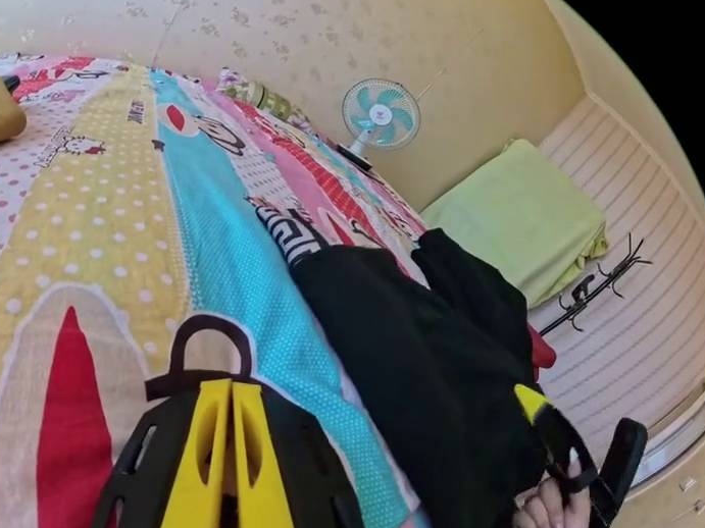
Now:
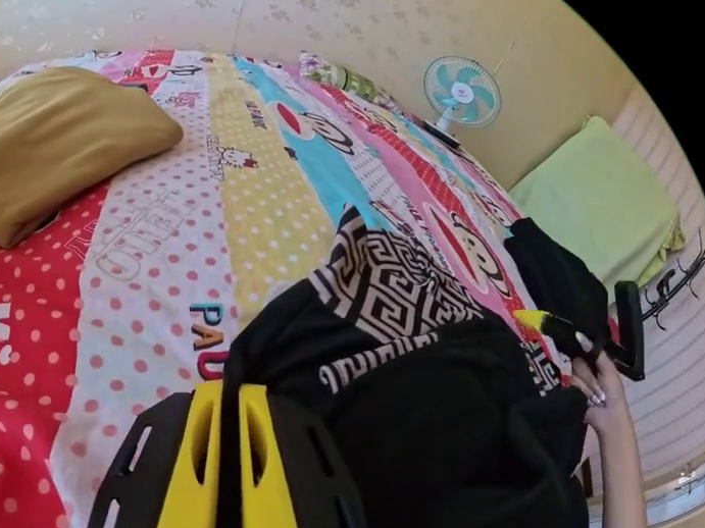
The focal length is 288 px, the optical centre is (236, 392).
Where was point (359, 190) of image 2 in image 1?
[235, 185]
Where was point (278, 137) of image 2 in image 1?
[150, 131]
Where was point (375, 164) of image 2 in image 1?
[267, 167]
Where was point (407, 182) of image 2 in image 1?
[303, 188]
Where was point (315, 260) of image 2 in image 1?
[129, 255]
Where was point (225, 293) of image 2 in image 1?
out of view
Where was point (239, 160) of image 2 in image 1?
[82, 147]
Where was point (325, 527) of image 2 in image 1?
on the gripper
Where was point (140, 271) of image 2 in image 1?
out of view
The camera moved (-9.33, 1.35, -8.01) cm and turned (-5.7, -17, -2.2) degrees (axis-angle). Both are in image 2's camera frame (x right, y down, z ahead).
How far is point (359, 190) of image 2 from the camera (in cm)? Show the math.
In image 1: (235, 185)
Lens distortion: too large to triangulate
Depth by eye: about 36.3 cm
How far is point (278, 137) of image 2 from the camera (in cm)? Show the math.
In image 1: (150, 131)
Lens distortion: too large to triangulate
Depth by eye: about 37.1 cm
